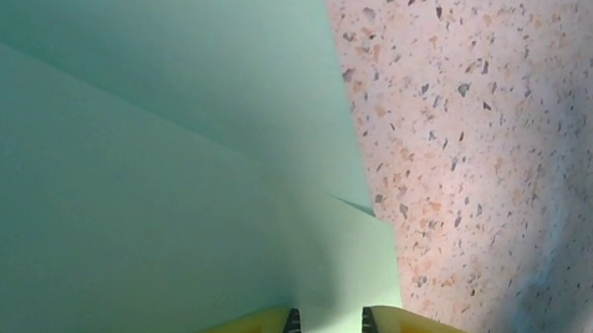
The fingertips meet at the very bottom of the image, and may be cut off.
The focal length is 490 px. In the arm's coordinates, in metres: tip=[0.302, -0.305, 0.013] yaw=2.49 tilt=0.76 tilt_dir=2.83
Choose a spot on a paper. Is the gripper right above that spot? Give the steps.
Paper: at (97, 231)
Where the gripper would land: (313, 316)
Error right in the image ≈ -0.039 m
Error up in the image ≈ 0.029 m
Image right, in the arm's axes = (cos(yaw), sin(yaw)) = (cos(2.49), sin(2.49)) = (-0.795, 0.606)
Image up, in the arm's axes = (-sin(yaw), cos(yaw)) = (-0.606, -0.795)
Move = error right × image right + error up × image up = -0.039 × (-0.795, 0.606) + 0.029 × (-0.606, -0.795) = (0.013, -0.047) m
Goal = tip + move = (0.302, -0.305) + (0.013, -0.047) = (0.315, -0.352) m
Distance to move = √(0.013² + (-0.047)²) = 0.049 m
Lined up (within 0.02 m)? 0.049 ≥ 0.02, so no
